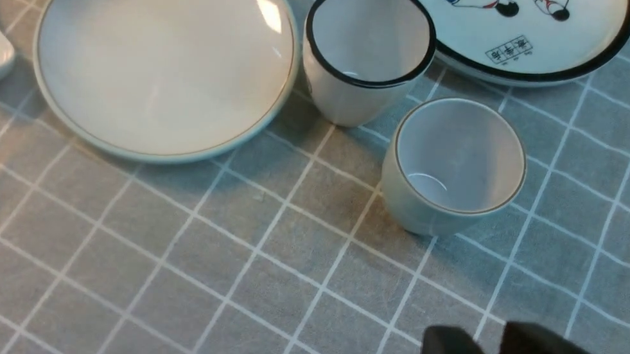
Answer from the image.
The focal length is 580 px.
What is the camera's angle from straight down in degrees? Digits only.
24
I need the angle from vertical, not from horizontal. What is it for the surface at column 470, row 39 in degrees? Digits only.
88
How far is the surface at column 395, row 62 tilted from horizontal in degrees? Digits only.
53
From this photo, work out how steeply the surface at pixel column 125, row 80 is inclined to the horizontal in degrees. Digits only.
6
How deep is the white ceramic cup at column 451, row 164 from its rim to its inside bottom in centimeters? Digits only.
7.1
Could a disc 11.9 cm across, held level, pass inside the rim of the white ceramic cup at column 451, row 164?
no
